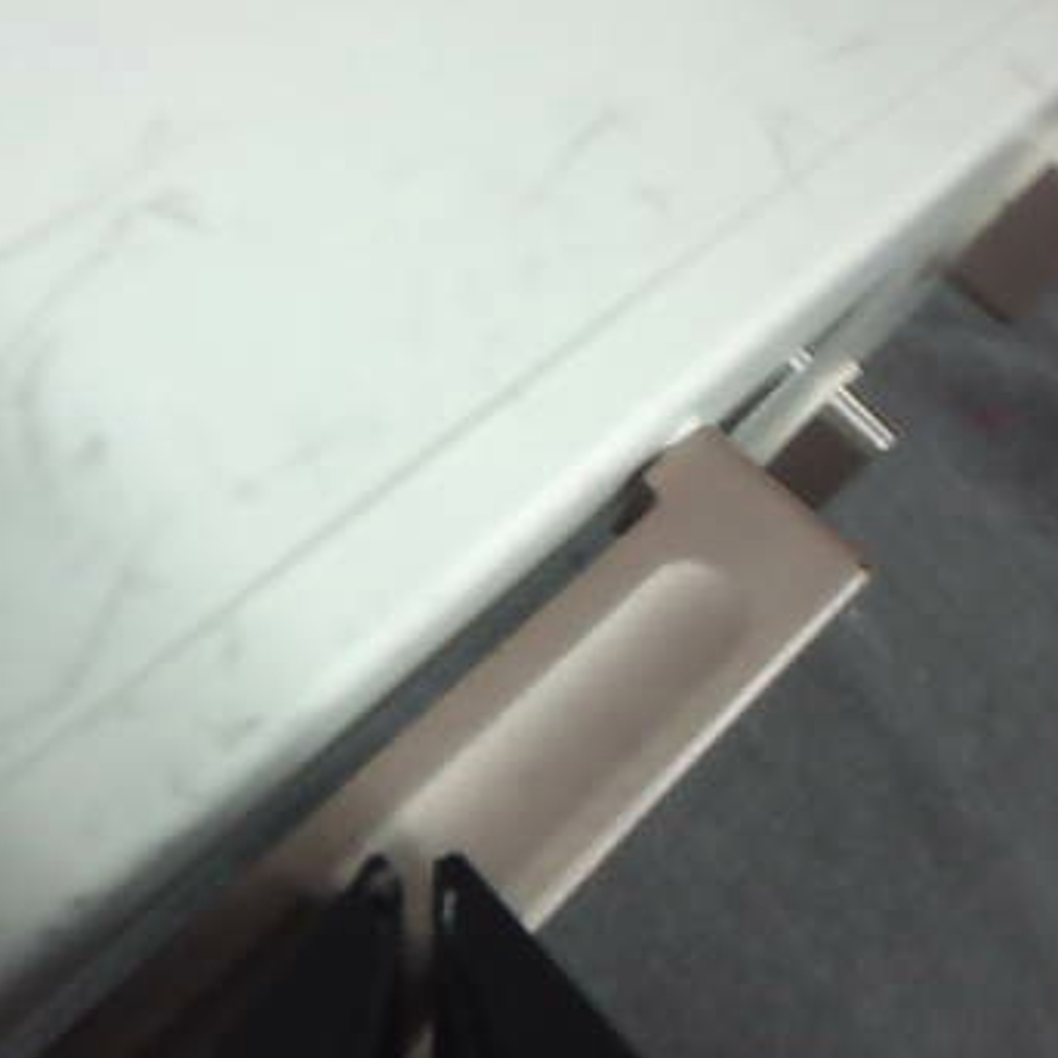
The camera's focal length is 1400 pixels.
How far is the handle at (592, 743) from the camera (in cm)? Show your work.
Actual size ≈ 2.2 cm
Endpoints: (496, 647), (653, 804)
Size in the image = √((653 - 496)² + (804 - 647)²) = 222 px
Distance = focal length × actual size / size in the image = 1400 × 2.2 / 222 = 13.9 cm
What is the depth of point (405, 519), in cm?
13.3
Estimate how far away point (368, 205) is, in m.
0.148
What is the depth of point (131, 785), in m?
0.116
